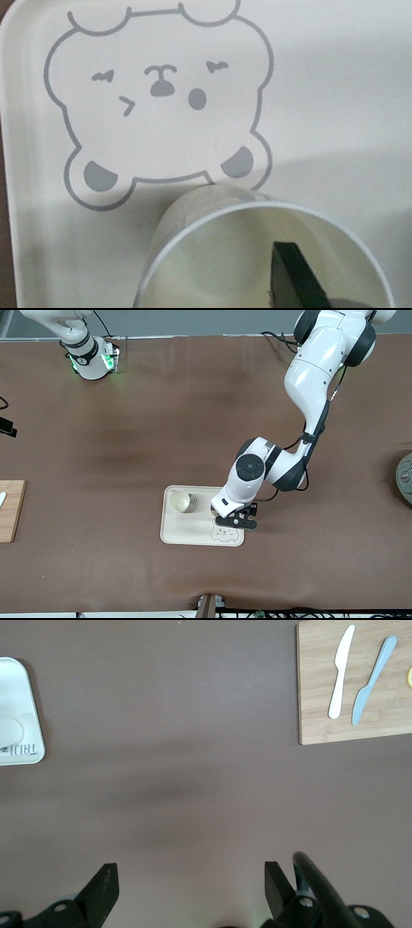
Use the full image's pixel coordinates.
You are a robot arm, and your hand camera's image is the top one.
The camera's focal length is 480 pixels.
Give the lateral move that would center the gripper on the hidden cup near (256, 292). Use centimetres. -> right: 5 cm
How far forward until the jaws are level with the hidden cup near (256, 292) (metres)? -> ~0.05 m
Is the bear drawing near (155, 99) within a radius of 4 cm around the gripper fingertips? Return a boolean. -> false
